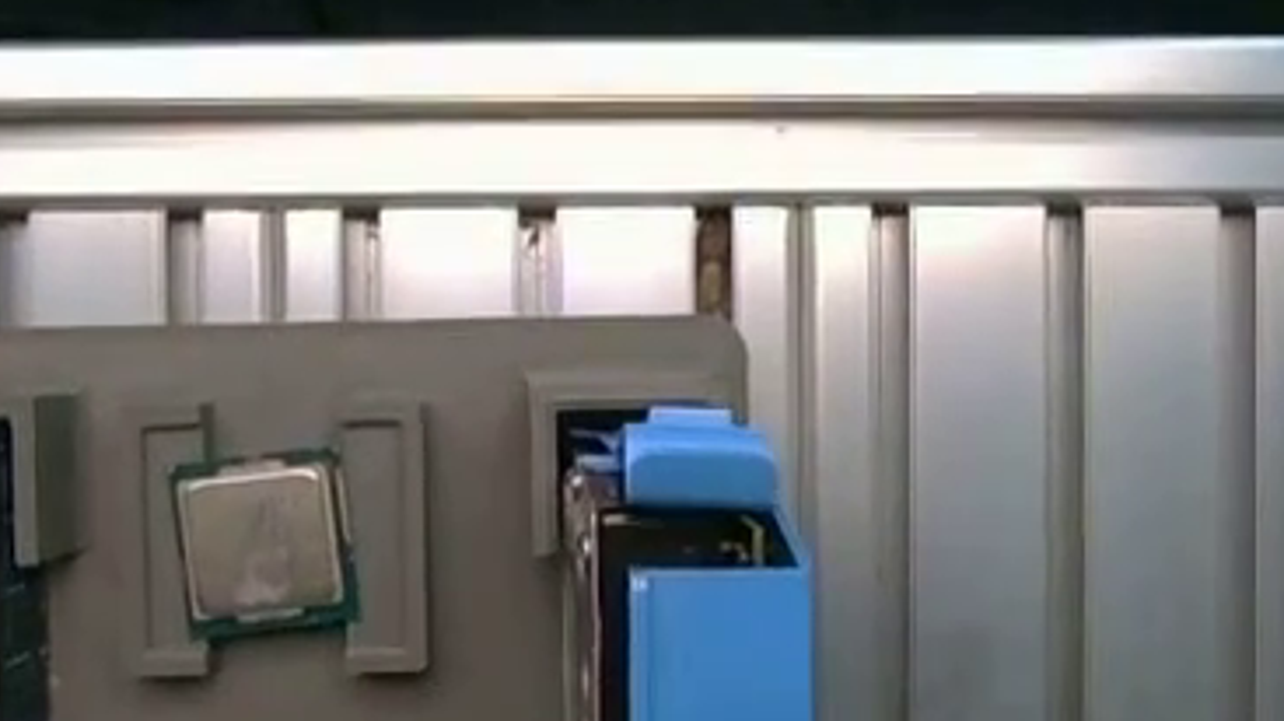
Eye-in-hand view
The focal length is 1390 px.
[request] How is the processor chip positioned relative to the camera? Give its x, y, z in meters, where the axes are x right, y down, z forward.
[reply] (-0.068, 0.034, 0.293)
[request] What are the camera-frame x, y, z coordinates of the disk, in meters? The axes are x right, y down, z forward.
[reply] (0.015, 0.031, 0.154)
